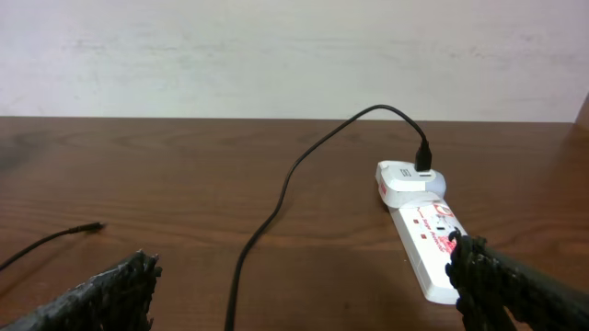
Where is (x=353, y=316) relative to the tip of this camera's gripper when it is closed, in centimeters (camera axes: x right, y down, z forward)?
(5.3, 9.6, 15.9)

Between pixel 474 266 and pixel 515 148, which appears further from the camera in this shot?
pixel 515 148

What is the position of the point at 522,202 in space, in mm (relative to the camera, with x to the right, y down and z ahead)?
(300, 50, 385)

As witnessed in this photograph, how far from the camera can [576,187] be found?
0.42 meters

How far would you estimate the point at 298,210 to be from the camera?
0.37 metres

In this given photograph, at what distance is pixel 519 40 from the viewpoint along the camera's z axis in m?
0.53

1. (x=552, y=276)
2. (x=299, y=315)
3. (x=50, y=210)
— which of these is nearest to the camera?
(x=299, y=315)

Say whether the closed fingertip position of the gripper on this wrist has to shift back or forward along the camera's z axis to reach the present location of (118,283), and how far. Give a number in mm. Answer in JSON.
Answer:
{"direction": "back", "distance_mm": 17}

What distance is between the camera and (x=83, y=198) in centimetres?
39.2

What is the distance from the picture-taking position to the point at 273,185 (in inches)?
16.51

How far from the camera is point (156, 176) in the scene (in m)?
0.43

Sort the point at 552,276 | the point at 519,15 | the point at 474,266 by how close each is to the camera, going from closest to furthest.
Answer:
the point at 474,266 → the point at 552,276 → the point at 519,15

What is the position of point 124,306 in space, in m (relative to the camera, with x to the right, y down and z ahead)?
(-0.045, 0.039, 0.080)

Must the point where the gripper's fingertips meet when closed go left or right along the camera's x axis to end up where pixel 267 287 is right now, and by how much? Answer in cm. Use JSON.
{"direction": "left", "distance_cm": 2.3}

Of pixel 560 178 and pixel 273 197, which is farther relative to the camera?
pixel 560 178

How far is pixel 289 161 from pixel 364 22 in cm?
28.0

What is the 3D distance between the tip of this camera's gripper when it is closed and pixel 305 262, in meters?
0.22

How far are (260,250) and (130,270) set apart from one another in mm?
241

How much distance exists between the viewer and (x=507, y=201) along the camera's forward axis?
387mm

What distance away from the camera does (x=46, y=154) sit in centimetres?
49.0

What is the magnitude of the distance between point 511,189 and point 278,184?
0.32 m

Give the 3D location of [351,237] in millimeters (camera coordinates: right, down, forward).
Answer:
(66, 82, 334)

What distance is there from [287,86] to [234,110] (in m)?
0.12

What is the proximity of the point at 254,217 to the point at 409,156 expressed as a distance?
0.28 metres

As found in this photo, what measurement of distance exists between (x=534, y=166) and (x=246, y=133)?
0.48 meters

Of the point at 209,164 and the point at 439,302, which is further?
the point at 209,164

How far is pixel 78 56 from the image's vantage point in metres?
0.56
